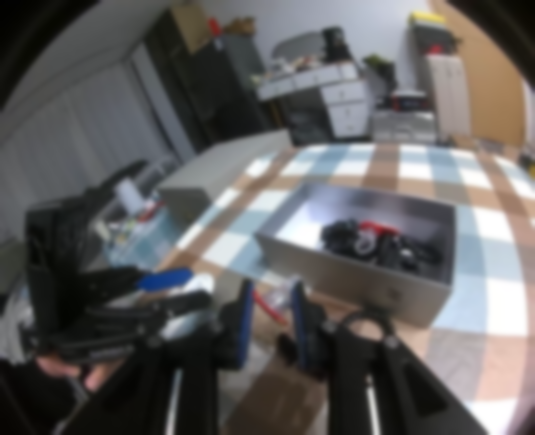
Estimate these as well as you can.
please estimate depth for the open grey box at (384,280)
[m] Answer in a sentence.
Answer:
The open grey box at (384,280) sits about 0.13 metres away.
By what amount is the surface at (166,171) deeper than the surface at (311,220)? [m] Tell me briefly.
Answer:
Roughly 1.26 metres.
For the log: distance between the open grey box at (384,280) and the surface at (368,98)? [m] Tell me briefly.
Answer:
1.70 metres
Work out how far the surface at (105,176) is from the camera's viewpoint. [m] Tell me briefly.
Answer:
Estimated at 2.23 metres.
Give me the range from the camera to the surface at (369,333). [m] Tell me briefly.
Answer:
Depth: 0.15 metres.
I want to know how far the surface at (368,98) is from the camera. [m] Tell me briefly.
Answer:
Somewhere near 1.24 metres.
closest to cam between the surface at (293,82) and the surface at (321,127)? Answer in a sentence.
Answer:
The surface at (293,82) is the nearer one.
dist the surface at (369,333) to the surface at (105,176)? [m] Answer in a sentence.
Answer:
The distance is about 3.43 metres.
